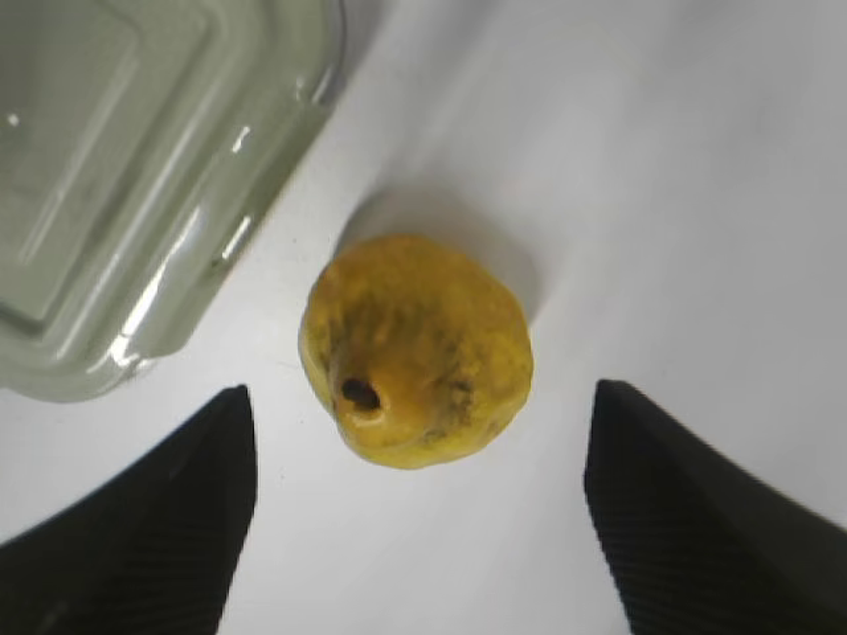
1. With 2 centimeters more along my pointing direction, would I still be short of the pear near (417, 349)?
Yes.
